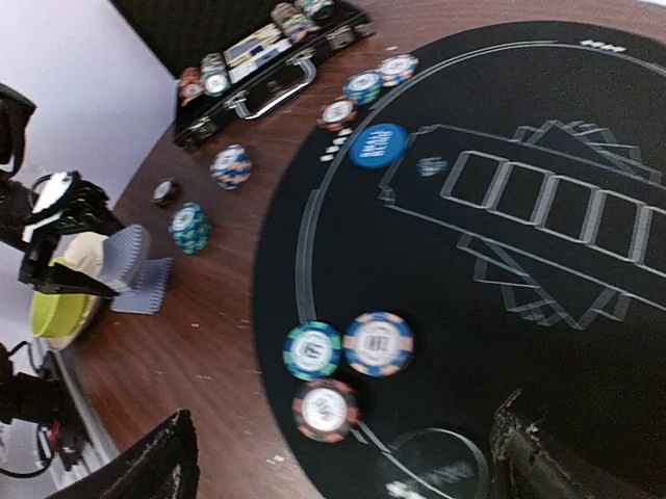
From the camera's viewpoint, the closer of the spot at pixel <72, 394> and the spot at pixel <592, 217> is the spot at pixel <592, 217>.
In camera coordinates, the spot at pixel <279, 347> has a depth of 24.4 centimeters.
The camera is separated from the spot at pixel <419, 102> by 29.6 centimeters.
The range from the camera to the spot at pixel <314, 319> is 24.2 centimeters.
